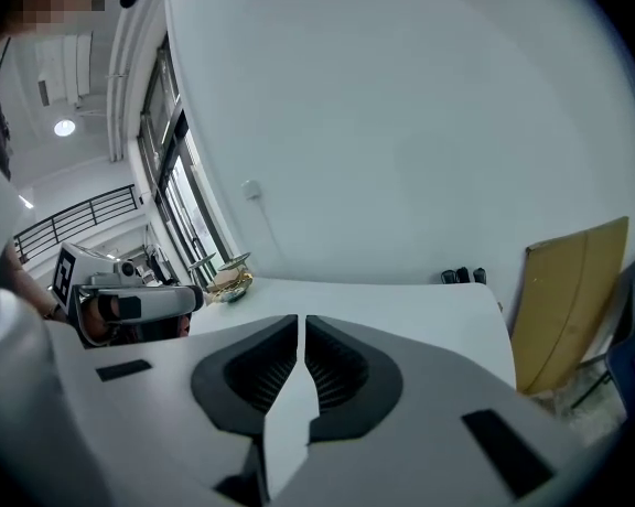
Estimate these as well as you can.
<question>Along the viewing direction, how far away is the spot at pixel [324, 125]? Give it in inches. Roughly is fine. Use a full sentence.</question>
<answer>Along the camera's viewing axis, the spot at pixel [324, 125] is 19 in out.</answer>
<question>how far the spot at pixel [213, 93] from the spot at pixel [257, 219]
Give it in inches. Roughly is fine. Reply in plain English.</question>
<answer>Straight-line distance, the spot at pixel [213, 93] to the spot at pixel [257, 219]: 32 in.</answer>
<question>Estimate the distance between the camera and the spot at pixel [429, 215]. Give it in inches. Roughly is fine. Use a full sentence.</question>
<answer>The range from the camera to the spot at pixel [429, 215] is 19 in.</answer>
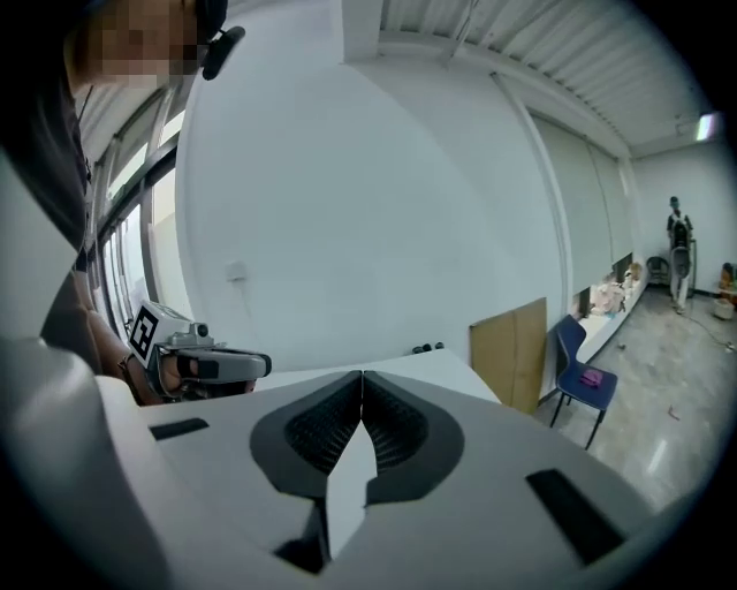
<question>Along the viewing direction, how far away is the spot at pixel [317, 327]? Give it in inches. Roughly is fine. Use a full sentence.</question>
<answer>Along the camera's viewing axis, the spot at pixel [317, 327] is 31 in out.</answer>
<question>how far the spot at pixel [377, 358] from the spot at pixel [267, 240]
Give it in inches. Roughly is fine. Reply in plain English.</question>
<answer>Straight-line distance, the spot at pixel [377, 358] to the spot at pixel [267, 240]: 30 in.</answer>
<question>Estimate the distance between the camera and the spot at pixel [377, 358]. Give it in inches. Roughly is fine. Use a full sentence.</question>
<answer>The range from the camera to the spot at pixel [377, 358] is 32 in.</answer>
